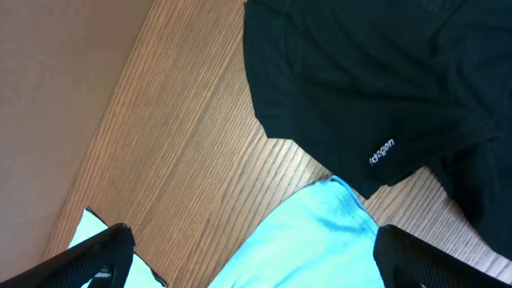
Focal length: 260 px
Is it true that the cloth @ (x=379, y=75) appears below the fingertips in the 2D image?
no
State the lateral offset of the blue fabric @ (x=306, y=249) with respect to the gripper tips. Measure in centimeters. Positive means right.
6.5
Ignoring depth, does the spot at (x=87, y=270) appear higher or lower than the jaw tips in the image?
lower
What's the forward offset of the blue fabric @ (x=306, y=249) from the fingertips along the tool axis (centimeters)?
16.7
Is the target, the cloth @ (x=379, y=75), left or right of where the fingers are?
right
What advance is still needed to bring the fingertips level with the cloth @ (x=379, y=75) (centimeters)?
21.7
